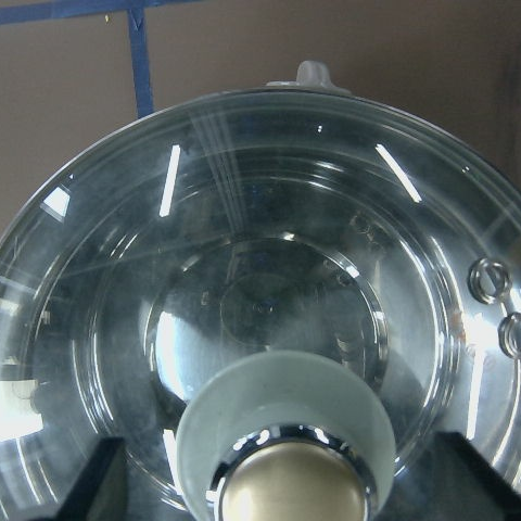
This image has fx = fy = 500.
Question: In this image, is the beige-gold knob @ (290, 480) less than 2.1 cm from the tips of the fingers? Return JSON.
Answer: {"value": false}

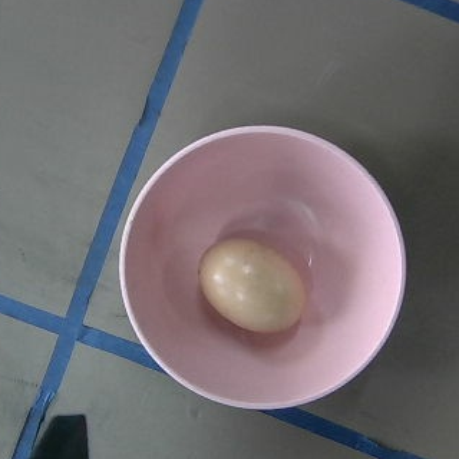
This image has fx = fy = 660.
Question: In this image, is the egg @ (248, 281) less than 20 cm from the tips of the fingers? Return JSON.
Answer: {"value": true}

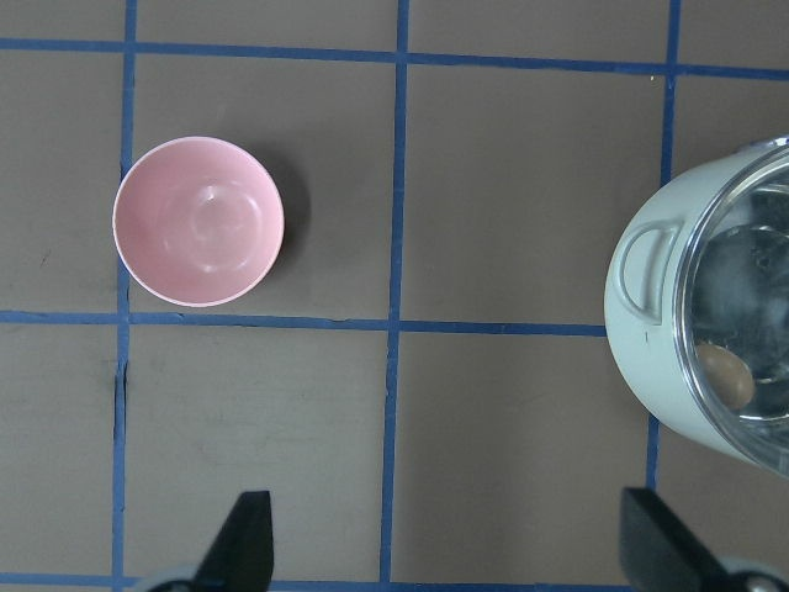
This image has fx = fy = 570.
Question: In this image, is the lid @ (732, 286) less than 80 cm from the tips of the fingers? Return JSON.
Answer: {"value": true}

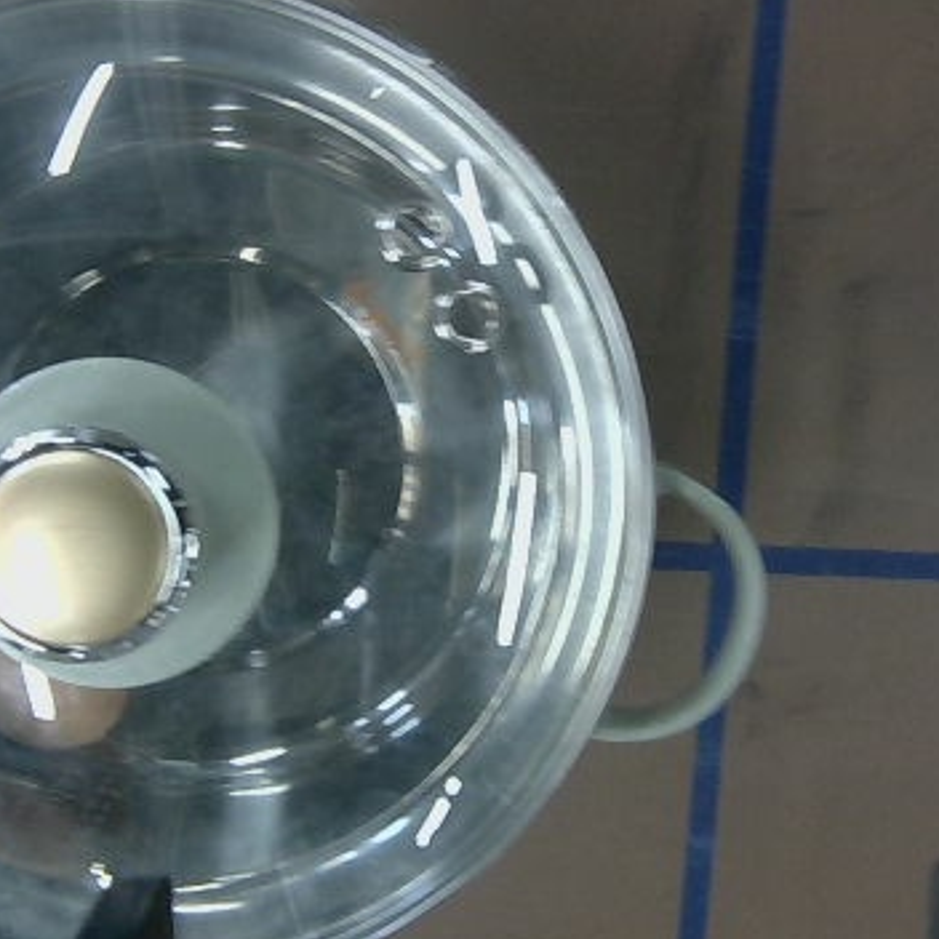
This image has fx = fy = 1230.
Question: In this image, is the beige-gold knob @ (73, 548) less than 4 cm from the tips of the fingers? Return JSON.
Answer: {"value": false}

